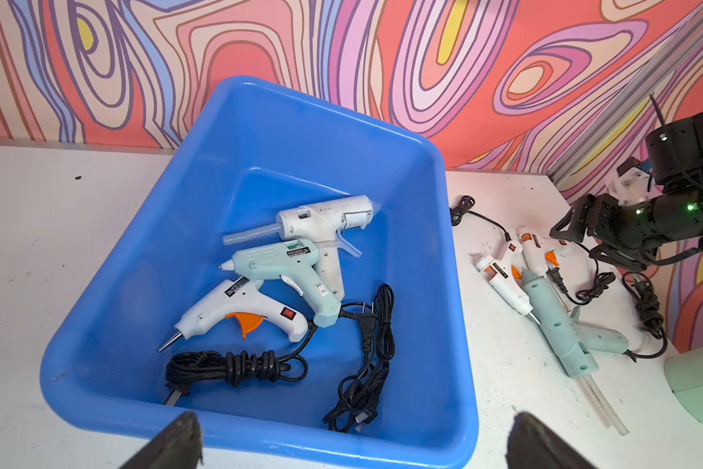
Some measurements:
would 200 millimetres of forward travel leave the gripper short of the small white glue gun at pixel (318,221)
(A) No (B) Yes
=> (B) Yes
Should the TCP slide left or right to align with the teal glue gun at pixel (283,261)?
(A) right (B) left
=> (B) left
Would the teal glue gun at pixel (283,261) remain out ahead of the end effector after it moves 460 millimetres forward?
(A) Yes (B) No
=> (B) No
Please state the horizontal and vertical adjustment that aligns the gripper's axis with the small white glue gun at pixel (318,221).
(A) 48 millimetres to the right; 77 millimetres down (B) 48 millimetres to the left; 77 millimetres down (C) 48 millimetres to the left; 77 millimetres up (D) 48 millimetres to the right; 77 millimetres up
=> (B) 48 millimetres to the left; 77 millimetres down
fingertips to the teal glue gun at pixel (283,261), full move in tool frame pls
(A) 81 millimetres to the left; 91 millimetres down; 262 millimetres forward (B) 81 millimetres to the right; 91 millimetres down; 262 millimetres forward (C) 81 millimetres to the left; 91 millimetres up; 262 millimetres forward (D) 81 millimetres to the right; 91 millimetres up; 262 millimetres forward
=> (A) 81 millimetres to the left; 91 millimetres down; 262 millimetres forward
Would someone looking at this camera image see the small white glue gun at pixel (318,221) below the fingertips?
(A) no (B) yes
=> (A) no
